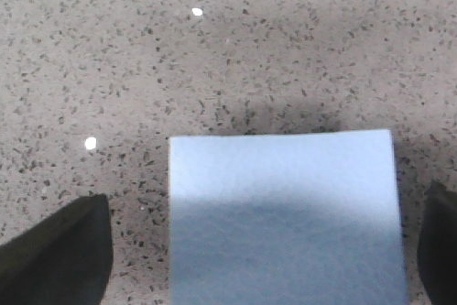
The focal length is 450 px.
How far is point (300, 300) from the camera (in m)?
0.111
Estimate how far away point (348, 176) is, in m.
0.117
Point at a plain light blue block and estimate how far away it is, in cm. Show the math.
Pixel: (288, 271)
Edge pixels: (172, 248), (401, 244)
Apparent size = sqrt((401 - 172)^2 + (248 - 244)^2) = 229 px
True size: about 5.8 cm
Distance = focal length * true size / apparent size = 450 * 5.8 / 229 = 11.4 cm
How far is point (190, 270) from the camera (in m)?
0.113
